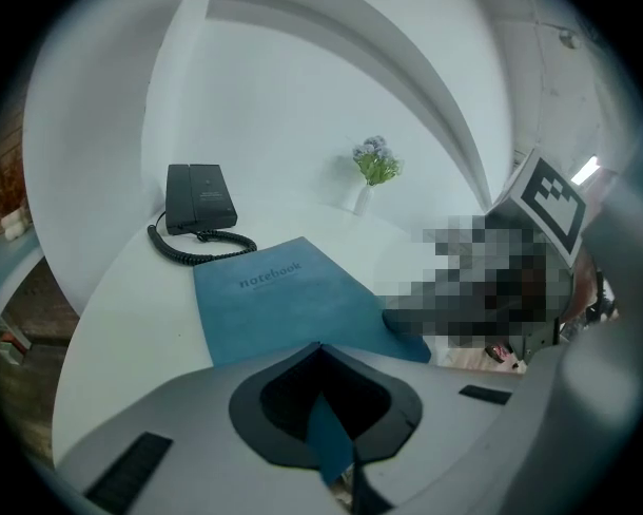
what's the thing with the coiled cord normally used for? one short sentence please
it's normally used for making and answering calls.
please estimate depth for the spot at (201, 319)
(Unit: cm) Leave out the unit.
10.9
What's the length of the vector from the spot at (273, 217) to the spot at (392, 127) in cm? Leave out the unit.
67.5
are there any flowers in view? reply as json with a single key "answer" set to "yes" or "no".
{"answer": "yes"}
What distance is there between the black phone at (200, 198) and the spot at (201, 319) in cm? Leave out the unit.
22.8
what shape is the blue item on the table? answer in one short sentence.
it's a flat rectangle.
